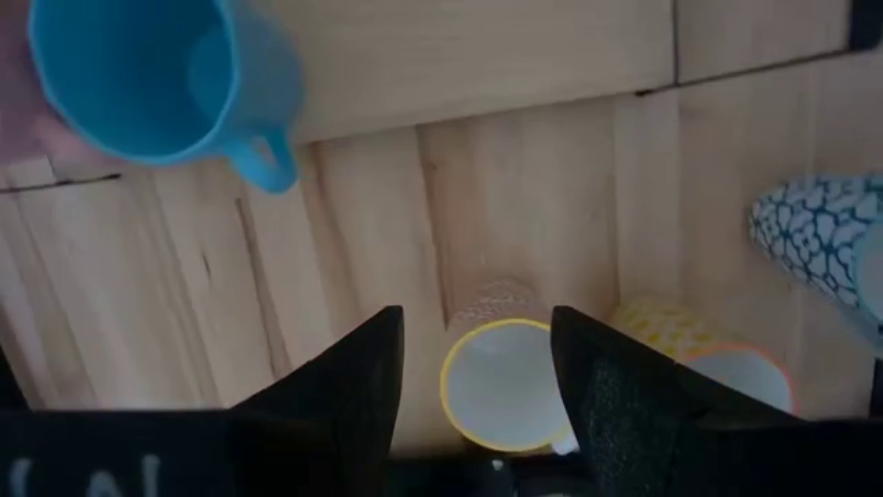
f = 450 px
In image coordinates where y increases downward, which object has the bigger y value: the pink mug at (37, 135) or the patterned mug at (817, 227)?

the patterned mug

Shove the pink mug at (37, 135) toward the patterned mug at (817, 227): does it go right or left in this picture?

right

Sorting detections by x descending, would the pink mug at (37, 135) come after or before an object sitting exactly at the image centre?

after

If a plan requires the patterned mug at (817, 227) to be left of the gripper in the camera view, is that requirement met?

no

